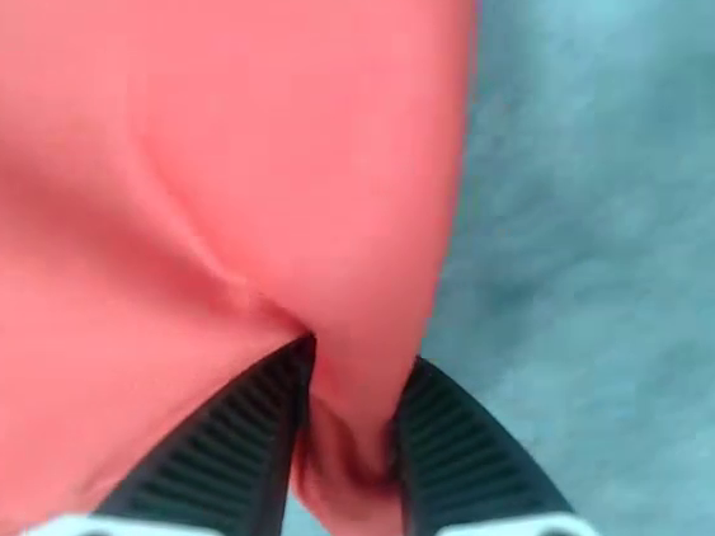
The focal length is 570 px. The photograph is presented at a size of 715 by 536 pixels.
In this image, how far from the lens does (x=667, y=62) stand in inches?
5.06

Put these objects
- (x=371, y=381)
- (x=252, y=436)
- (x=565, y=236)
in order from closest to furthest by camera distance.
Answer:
(x=252, y=436)
(x=371, y=381)
(x=565, y=236)

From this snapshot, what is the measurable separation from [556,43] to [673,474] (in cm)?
12.5

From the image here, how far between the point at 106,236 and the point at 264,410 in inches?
2.68

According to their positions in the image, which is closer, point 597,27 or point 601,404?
point 597,27

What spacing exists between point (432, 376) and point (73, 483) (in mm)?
117

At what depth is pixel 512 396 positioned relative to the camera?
15.8 cm

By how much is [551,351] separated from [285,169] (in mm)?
85

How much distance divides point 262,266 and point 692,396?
0.122 meters

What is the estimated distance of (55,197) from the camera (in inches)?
5.60

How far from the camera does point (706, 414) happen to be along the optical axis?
16.0cm

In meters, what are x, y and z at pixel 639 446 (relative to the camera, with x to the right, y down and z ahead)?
(0.080, 0.050, 0.160)

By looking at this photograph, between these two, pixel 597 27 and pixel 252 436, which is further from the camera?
pixel 597 27

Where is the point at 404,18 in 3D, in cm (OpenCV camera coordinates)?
(1.0, -5.1, 11.6)

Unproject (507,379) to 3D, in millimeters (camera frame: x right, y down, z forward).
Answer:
(41, 30, 156)

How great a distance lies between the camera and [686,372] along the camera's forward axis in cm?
15.6

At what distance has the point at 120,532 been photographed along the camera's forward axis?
7.5 cm

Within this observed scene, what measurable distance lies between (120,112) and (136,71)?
10mm

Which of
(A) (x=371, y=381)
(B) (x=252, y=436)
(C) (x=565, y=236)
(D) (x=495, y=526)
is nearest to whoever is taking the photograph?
(D) (x=495, y=526)

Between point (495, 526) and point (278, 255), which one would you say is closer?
point (495, 526)

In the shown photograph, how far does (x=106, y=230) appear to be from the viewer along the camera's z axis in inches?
5.69

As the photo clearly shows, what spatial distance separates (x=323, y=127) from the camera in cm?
12.6

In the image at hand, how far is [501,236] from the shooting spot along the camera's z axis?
144 millimetres
